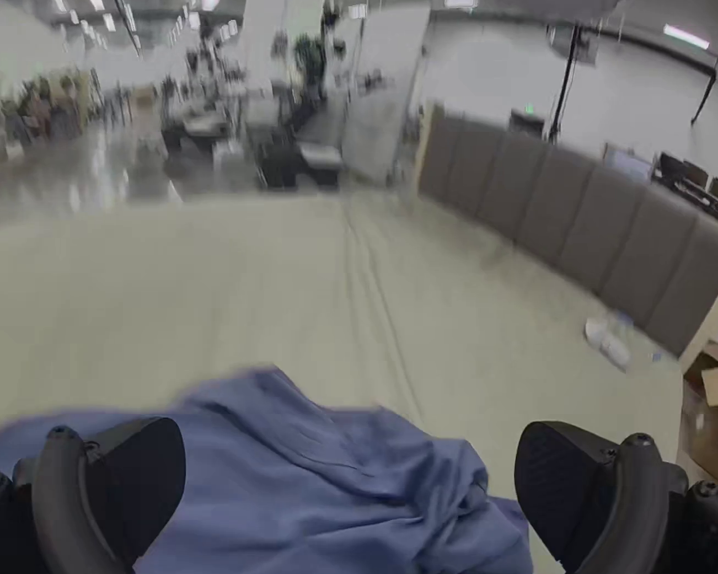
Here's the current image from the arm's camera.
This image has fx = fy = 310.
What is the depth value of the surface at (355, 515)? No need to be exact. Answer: Approximately 23 centimetres.
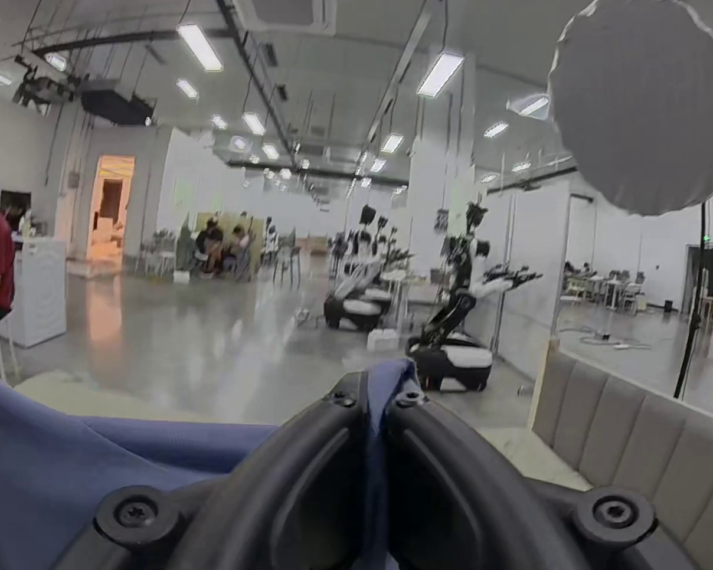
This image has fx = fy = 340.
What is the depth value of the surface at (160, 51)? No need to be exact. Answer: Approximately 566 centimetres.
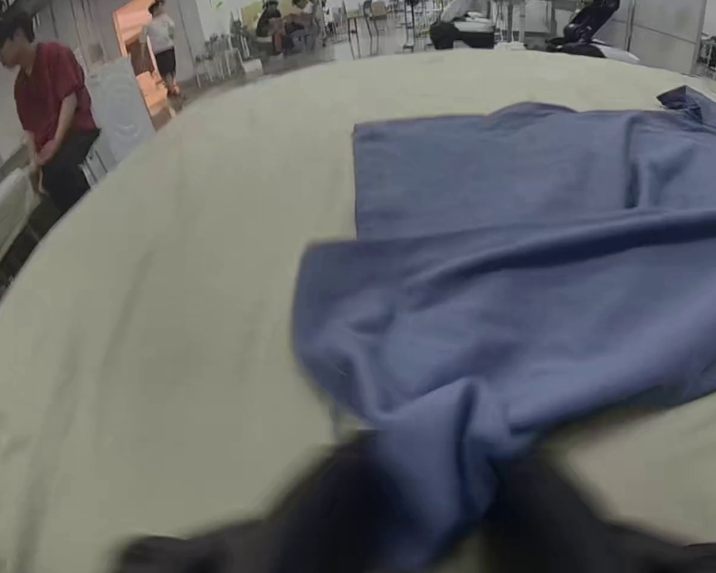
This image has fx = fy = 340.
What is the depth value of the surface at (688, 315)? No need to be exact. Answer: Approximately 9 centimetres.
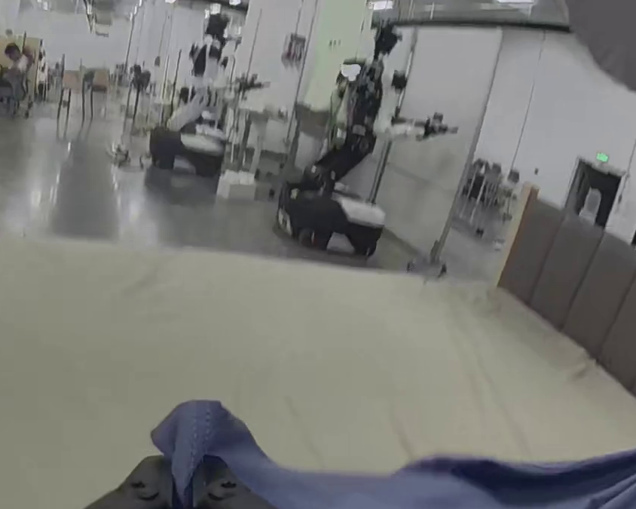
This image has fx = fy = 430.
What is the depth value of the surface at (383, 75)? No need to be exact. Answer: Approximately 261 centimetres.
